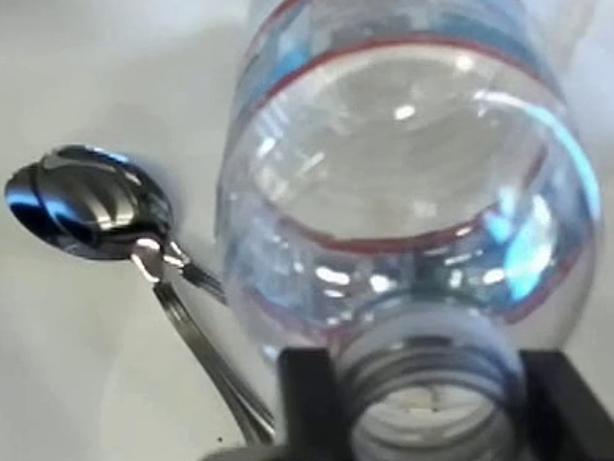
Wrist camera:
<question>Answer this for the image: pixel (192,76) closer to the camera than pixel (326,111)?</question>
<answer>No.</answer>
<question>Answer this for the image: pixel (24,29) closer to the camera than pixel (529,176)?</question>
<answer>No.</answer>
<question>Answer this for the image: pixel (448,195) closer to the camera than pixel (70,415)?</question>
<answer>Yes.</answer>
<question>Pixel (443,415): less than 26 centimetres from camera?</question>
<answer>Yes.</answer>
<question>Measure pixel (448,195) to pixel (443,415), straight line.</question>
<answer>Approx. 3.7 centimetres.</answer>
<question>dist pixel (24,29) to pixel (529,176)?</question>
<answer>Approx. 19.6 centimetres.</answer>
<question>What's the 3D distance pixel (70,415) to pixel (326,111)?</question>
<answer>Approx. 26.5 centimetres.</answer>
